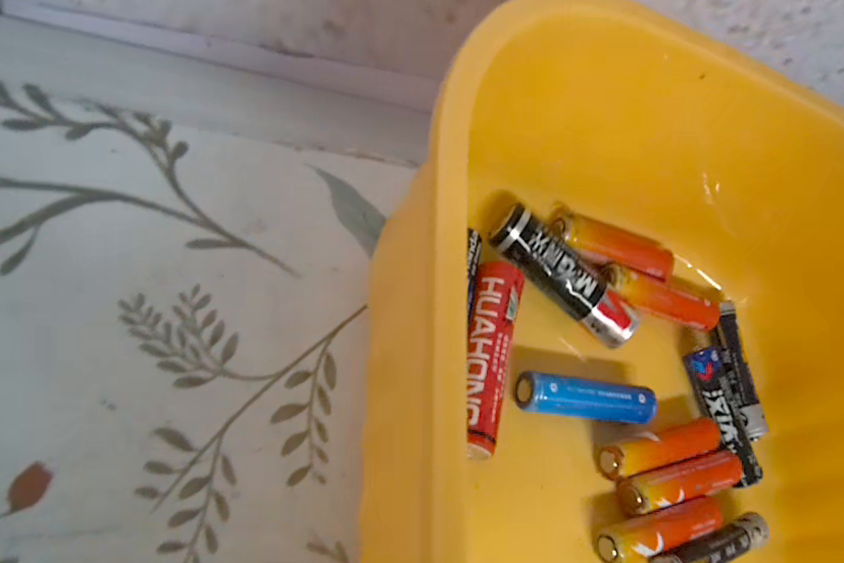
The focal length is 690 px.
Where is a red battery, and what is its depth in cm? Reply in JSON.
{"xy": [498, 278], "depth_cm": 17.4}
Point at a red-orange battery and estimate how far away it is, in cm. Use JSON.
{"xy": [708, 474], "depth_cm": 19.6}
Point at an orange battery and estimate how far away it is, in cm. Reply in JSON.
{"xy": [641, 538], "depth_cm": 18.1}
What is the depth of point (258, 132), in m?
0.17
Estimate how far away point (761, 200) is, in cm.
19.9
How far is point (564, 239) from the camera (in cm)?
18.9
